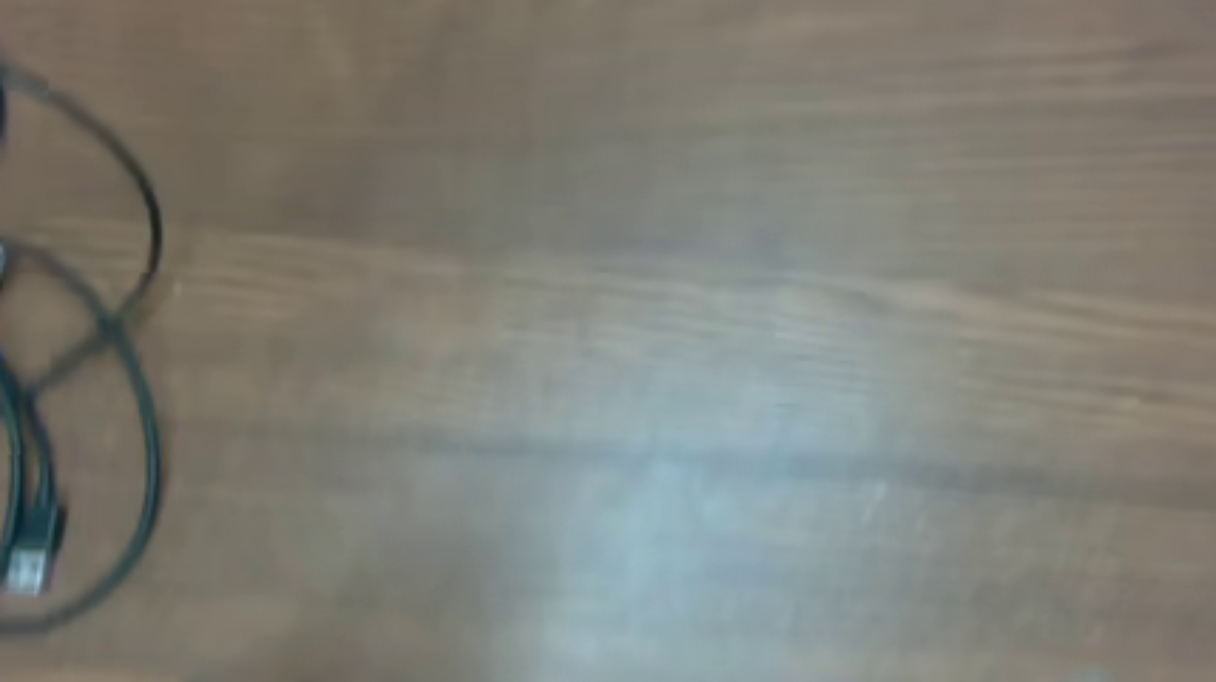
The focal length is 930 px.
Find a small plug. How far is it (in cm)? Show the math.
Location: (41, 529)
Edge pixels: (21, 596), (49, 500)
Span in the image = √((49 - 21)² + (596 - 500)²) = 100 px
Actual span ≈ 3.3 cm
Distance from the camera = focal length · actual span / span in the image = 930 · 3.3 / 100 = 30.7 cm
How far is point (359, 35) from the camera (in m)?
0.37
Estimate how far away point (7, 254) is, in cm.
33.8
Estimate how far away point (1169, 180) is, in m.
0.39
